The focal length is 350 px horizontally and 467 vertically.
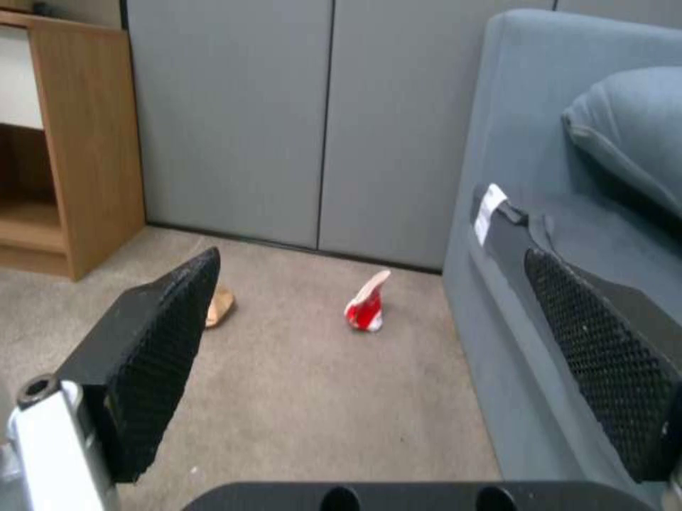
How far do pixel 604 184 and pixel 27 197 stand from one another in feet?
5.153

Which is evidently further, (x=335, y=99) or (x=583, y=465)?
(x=335, y=99)

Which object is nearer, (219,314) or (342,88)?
(219,314)

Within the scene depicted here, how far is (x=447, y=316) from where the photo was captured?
965mm

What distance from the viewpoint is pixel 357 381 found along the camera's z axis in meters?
0.716

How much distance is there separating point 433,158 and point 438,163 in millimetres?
20

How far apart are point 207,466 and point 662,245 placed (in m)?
0.746

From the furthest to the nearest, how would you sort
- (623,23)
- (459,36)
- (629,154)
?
(459,36)
(623,23)
(629,154)

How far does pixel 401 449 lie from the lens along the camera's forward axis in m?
0.595

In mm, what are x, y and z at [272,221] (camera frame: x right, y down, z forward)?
(-229, -79, 1152)

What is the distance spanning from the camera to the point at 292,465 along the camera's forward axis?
54.4 centimetres

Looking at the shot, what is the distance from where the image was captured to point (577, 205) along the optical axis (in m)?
0.654

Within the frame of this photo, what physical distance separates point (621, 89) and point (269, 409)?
2.625 ft

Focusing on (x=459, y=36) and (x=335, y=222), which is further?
(x=335, y=222)

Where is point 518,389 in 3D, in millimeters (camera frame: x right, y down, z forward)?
(273, 158, 526)

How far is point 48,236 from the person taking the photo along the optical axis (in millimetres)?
886

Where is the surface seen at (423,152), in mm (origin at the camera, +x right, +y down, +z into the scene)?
(247, -225, 1035)

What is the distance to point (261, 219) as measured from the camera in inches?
45.37

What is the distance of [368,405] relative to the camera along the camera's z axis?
0.665m

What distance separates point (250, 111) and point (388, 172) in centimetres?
43.9

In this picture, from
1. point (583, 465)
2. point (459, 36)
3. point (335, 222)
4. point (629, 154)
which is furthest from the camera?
point (335, 222)

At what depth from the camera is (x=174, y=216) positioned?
3.829 feet

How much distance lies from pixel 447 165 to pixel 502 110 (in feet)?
0.852
